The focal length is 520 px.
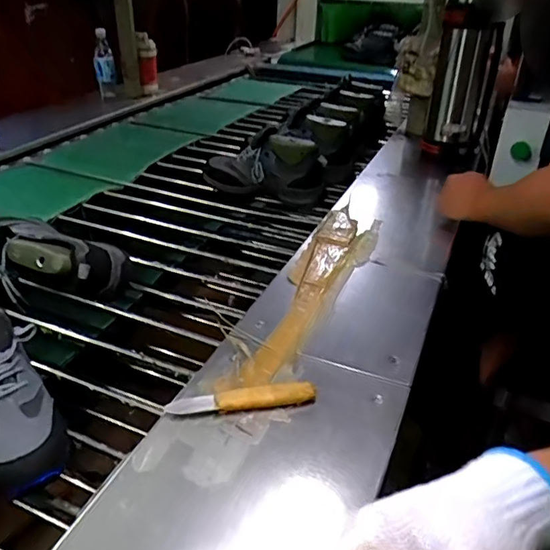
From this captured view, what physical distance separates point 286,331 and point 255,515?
26.7 centimetres

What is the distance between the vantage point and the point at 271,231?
101.1cm

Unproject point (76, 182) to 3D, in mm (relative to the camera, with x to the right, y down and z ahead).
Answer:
(-463, -217, 1214)

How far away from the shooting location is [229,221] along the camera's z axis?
103.1 centimetres

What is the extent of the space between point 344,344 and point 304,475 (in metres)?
0.204

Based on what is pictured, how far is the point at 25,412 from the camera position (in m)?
0.520

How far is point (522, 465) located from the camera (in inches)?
11.47

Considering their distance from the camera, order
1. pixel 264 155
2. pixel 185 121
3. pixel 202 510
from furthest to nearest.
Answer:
pixel 185 121, pixel 264 155, pixel 202 510

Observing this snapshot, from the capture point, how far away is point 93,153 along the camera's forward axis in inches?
55.02

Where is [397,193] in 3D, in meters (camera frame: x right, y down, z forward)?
(0.261, -0.174, 1.113)

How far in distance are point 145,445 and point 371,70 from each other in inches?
90.43

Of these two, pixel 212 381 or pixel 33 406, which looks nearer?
pixel 33 406

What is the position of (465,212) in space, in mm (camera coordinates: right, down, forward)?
(339, -110, 928)

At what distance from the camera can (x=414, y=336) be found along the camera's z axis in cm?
68.9

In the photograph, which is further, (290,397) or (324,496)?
(290,397)

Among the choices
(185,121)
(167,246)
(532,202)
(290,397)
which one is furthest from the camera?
(185,121)

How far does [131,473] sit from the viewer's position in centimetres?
50.5

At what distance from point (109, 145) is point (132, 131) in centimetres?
11.9

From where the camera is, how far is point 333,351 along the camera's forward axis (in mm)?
655

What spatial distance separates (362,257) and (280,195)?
29.9 centimetres

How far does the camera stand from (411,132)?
57.13 inches

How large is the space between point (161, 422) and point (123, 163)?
949 mm
